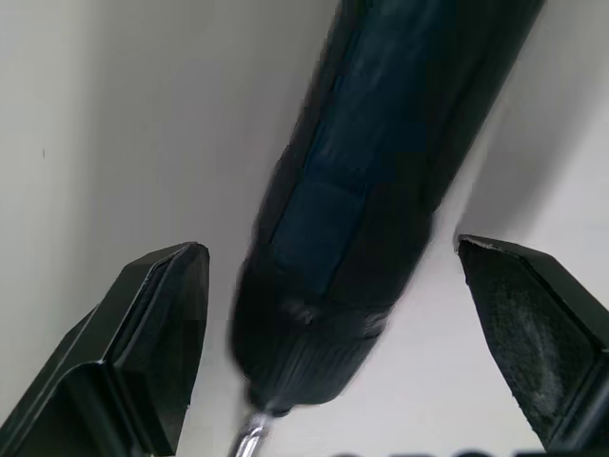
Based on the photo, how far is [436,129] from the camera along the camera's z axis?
2.80 inches

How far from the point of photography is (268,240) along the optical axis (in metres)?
0.085

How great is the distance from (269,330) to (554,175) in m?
0.082

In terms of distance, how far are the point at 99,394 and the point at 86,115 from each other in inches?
3.16

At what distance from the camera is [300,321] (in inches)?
3.30

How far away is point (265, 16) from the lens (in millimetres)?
87

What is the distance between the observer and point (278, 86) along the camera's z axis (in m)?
0.092

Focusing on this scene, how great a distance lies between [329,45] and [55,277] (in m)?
0.117

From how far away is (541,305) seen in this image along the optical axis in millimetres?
68

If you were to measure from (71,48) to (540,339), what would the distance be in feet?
0.427

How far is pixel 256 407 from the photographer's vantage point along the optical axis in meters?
0.102

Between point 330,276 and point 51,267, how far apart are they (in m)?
0.102

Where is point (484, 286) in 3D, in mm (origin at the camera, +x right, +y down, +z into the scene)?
(43, 14, 88)

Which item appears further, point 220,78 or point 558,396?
point 220,78

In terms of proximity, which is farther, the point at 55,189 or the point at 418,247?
the point at 55,189

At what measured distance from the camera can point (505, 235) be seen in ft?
0.331

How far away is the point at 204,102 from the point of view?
0.096 metres

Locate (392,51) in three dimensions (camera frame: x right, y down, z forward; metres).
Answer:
(0.016, -0.032, 0.067)

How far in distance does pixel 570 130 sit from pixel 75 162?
0.135 meters

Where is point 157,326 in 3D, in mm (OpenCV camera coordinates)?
(-26, 18, 65)
